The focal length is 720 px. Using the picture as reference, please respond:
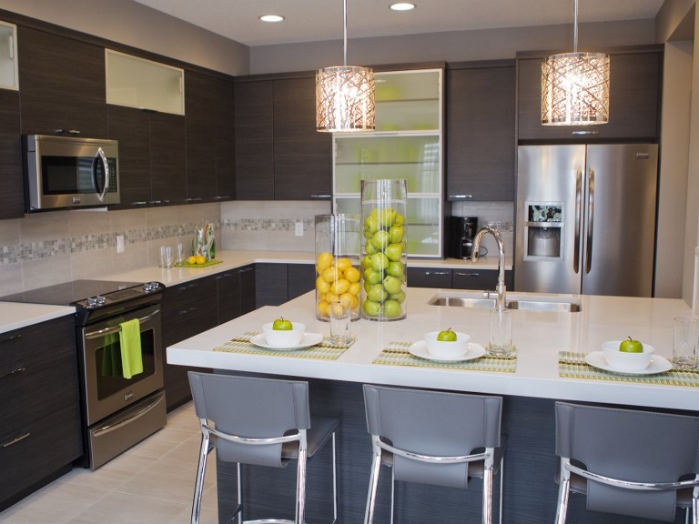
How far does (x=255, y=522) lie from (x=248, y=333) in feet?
2.44

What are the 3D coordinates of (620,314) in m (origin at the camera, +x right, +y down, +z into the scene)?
(1.24, 0.24, 3.28)

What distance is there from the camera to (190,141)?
17.4ft

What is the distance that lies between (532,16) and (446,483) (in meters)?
3.94

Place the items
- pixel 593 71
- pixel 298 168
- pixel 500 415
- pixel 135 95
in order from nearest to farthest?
pixel 500 415 < pixel 593 71 < pixel 135 95 < pixel 298 168

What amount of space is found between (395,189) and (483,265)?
7.84ft

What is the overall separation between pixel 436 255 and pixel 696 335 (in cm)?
316

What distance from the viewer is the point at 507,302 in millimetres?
3733

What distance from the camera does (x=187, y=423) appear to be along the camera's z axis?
4477 millimetres

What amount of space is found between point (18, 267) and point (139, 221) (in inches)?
47.1

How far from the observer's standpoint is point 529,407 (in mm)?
2607

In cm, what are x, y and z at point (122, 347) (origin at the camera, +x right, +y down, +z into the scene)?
(-125, 47, 394)

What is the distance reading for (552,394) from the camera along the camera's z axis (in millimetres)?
2243

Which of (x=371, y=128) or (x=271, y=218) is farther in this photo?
(x=271, y=218)

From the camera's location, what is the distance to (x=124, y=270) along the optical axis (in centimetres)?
500

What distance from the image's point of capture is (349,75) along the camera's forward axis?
9.66 ft

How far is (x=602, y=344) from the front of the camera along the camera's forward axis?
250 cm

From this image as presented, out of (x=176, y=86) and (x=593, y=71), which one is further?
(x=176, y=86)

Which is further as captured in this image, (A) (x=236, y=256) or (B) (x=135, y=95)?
(A) (x=236, y=256)

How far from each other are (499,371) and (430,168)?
3.35m

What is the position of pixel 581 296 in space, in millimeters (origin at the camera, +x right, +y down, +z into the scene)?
(1204, 177, 3732)

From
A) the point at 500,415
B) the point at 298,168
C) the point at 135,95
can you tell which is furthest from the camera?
the point at 298,168

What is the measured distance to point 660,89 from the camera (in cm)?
494
